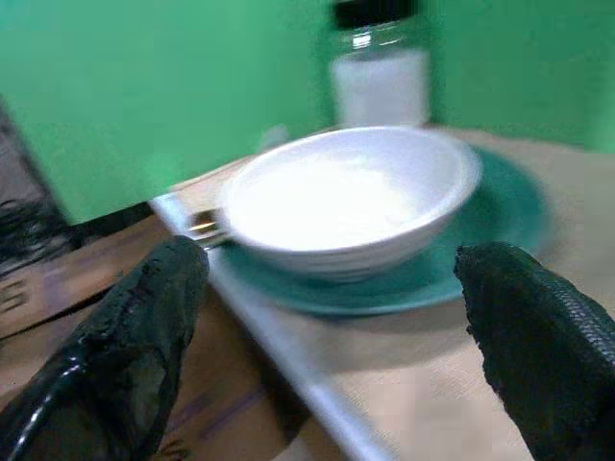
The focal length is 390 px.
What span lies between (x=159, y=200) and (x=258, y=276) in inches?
10.23

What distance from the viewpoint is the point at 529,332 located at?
0.072 m

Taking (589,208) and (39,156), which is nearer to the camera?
(589,208)

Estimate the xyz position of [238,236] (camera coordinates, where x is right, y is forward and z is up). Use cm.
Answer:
(-3.8, 21.4, -0.5)

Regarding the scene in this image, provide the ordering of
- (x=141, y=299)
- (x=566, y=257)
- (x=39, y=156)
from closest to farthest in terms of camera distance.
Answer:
(x=141, y=299), (x=566, y=257), (x=39, y=156)

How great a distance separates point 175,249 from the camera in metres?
0.088

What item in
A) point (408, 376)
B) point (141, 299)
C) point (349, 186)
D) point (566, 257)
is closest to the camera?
point (141, 299)

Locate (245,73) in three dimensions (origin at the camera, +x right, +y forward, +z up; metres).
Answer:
(-0.071, 0.444, 0.177)

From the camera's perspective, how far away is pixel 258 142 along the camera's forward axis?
0.478 metres

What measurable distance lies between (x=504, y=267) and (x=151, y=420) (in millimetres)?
74

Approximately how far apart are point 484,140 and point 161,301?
407 millimetres

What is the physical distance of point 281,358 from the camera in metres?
0.213

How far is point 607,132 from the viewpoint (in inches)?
12.68

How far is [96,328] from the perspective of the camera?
2.45 inches

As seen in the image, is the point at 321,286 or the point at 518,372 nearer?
the point at 518,372

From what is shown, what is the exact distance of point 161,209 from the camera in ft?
1.388

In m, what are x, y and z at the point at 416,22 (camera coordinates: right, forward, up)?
(0.111, 0.393, 0.209)

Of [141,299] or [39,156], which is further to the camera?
[39,156]

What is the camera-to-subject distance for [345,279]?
20.6cm

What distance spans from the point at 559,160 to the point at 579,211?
9.0 cm

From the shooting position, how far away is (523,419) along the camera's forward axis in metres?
0.076

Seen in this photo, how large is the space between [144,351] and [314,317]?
0.563 feet

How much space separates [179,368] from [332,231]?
0.635ft
